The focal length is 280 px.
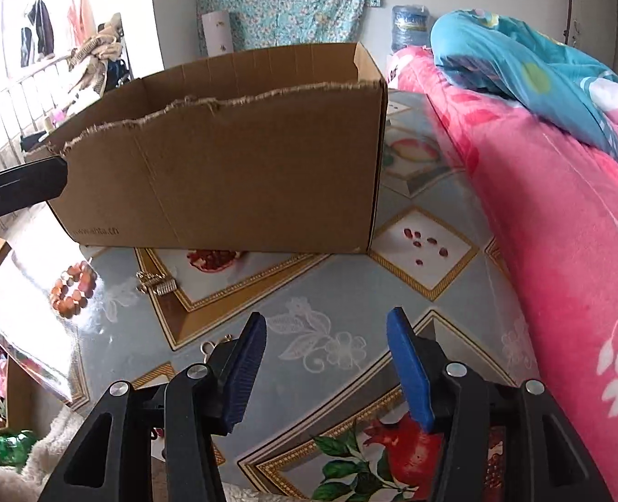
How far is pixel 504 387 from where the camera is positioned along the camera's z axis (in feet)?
0.209

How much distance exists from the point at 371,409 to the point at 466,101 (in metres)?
0.429

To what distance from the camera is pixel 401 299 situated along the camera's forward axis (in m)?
0.160

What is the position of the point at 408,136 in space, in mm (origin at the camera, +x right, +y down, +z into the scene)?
(119, -138, 304)

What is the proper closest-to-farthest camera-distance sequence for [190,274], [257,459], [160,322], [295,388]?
[257,459]
[295,388]
[160,322]
[190,274]

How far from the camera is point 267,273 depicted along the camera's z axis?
7.26 inches

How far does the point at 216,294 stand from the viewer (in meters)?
0.175

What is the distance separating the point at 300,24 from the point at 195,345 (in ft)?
7.236

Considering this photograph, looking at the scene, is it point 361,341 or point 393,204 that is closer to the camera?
point 361,341

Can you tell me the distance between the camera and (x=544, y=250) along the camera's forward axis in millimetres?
159

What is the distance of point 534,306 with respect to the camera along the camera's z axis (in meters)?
0.155

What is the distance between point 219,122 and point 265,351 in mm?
122

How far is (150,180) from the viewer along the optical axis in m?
0.155

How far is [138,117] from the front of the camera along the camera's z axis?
298 mm

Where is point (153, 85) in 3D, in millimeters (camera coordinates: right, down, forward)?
(-217, -225, 295)

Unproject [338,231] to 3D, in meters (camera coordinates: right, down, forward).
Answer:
(0.018, -0.012, 0.174)

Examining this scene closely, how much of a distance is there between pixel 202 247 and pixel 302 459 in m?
0.157

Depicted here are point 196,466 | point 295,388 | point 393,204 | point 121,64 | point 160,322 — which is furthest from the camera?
point 121,64

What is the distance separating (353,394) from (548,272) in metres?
0.164

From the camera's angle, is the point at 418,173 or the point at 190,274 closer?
the point at 190,274

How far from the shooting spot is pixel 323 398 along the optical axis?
0.126 m

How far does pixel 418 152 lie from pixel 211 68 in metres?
0.268
